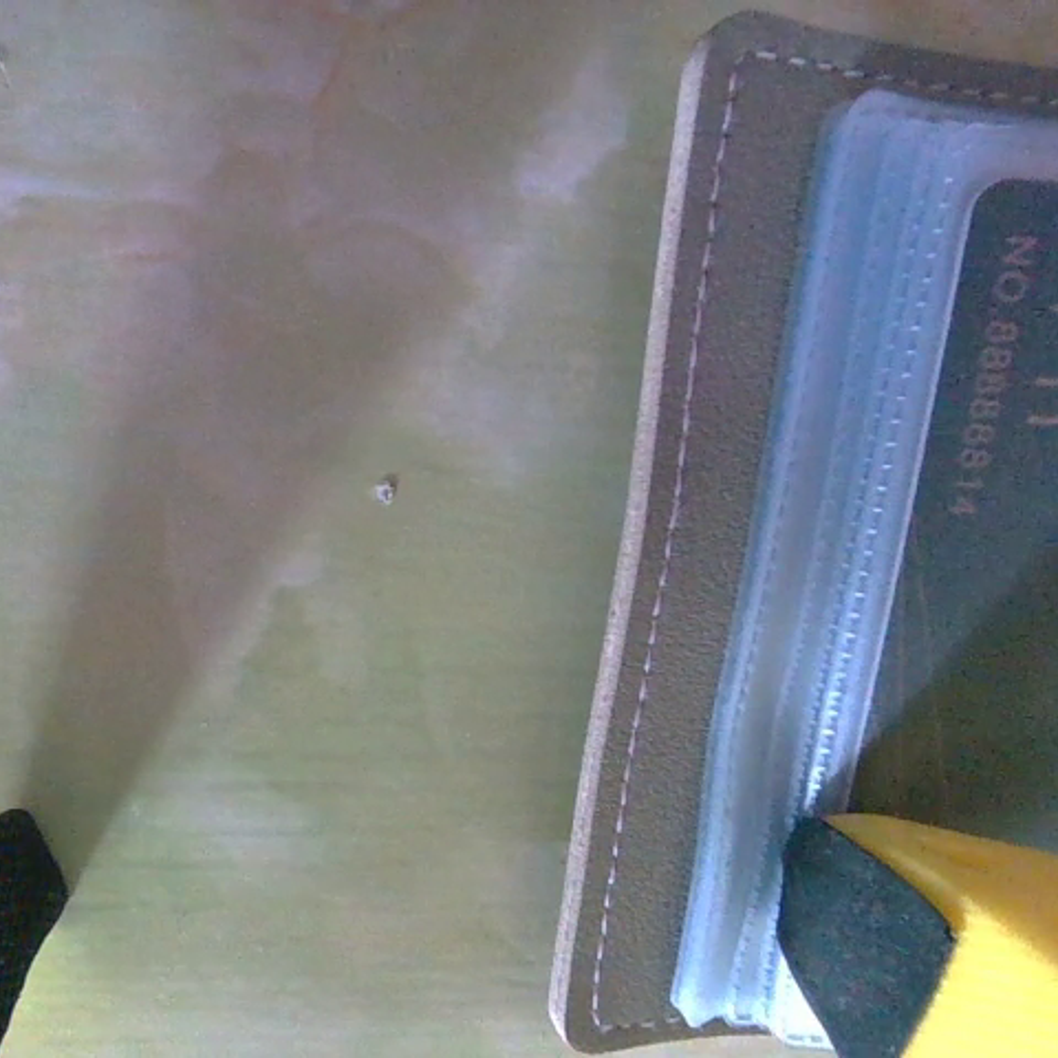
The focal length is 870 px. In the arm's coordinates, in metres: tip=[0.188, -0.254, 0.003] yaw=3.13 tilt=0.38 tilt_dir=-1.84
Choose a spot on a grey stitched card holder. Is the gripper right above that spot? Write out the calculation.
Grey stitched card holder: at (763, 78)
Where the gripper would land: (424, 799)
Gap right in the picture ≈ 0.031 m
Gap up in the picture ≈ 0.074 m
Picture right, in the arm's axes = (cos(yaw), sin(yaw)) = (cos(3.13), sin(3.13)) = (-1.000, 0.012)
Picture up, in the arm's axes = (-sin(yaw), cos(yaw)) = (-0.012, -1.000)
Move = gap right × picture right + gap up × picture up = 0.031 × (-1.000, 0.012) + 0.074 × (-0.012, -1.000) = (-0.032, -0.074) m
Target = tip + move = (0.188, -0.254) + (-0.032, -0.074) = (0.156, -0.328) m
Distance to move = √((-0.032)² + (-0.074)²) = 0.081 m
Lined up (within 0.02 m)? 0.081 ≥ 0.02, so no
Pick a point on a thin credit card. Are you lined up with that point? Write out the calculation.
Thin credit card: at (995, 715)
Where the gripper would land: (424, 799)
Gap right in the picture ≈ 0.059 m
Gap up in the picture ≈ 0.012 m
Picture right, in the arm's axes = (cos(yaw), sin(yaw)) = (cos(3.13), sin(3.13)) = (-1.000, 0.012)
Picture up, in the arm's axes = (-sin(yaw), cos(yaw)) = (-0.012, -1.000)
Move = gap right × picture right + gap up × picture up = 0.059 × (-1.000, 0.012) + 0.012 × (-0.012, -1.000) = (-0.059, -0.011) m
Target = tip + move = (0.188, -0.254) + (-0.059, -0.011) = (0.129, -0.265) m
Distance to move = √((-0.059)² + (-0.011)²) = 0.060 m
Lined up (within 0.02 m)? 0.060 ≥ 0.02, so no
